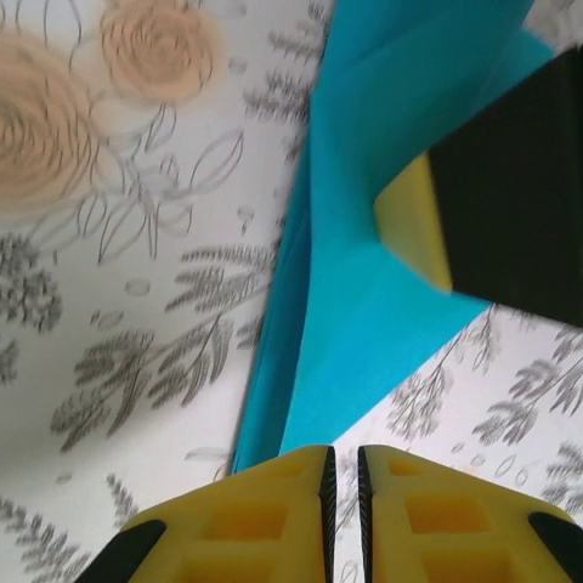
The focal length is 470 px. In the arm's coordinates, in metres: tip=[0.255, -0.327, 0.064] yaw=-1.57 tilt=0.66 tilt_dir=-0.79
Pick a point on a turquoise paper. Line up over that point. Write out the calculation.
Turquoise paper: pixel (411, 67)
Spot straight below the gripper: (266, 412)
Error right in the picture ≈ 0.049 m
Error up in the picture ≈ 0.107 m
Picture right, in the arm's axes = (cos(yaw), sin(yaw)) = (cos(-1.57), sin(-1.57)) = (0.001, -1.000)
Picture up, in the arm's axes = (-sin(yaw), cos(yaw)) = (1.000, 0.001)
Move = error right · picture right + error up · picture up = 0.049 · (0.001, -1.000) + 0.107 · (1.000, 0.001) = (0.107, -0.049) m
Goal = tip + move = (0.255, -0.327) + (0.107, -0.049) = (0.362, -0.376) m
Distance to move = √(0.107² + (-0.049)²) = 0.118 m
Already lined up (within 0.02 m)? 0.118 ≥ 0.02, so no
